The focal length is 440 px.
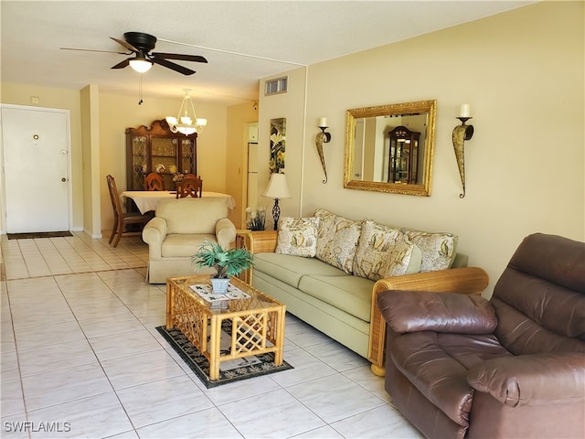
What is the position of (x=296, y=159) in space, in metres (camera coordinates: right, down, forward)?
(0.05, -0.69, 5.15)

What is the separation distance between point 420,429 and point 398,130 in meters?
2.47

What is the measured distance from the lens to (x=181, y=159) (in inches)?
319

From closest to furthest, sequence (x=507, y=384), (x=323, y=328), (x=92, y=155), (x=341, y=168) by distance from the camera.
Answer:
(x=507, y=384), (x=323, y=328), (x=341, y=168), (x=92, y=155)

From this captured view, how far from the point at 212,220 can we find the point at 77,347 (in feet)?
7.68

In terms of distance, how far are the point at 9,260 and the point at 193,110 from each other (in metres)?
4.25

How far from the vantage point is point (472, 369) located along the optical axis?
1738 millimetres

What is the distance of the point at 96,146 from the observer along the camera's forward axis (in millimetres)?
6855

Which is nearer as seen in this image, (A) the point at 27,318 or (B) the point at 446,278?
(B) the point at 446,278

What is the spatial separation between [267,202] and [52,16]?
10.2 ft

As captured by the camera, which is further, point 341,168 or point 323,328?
point 341,168

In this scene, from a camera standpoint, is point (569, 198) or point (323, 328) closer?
point (569, 198)

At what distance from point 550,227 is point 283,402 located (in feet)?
6.42

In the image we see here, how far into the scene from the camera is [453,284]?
286cm

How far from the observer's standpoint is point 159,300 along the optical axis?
4.08m

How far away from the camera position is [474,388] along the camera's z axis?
171 centimetres

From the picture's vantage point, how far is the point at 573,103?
266cm

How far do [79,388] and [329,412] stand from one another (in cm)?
140

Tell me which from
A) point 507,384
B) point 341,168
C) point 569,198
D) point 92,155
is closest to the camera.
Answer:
point 507,384

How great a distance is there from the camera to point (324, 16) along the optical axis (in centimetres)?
323

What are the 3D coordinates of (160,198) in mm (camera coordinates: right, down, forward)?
(-1889, -294, 6363)

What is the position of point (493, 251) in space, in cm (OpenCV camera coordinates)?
(140, 23, 312)

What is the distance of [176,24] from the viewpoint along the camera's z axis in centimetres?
353
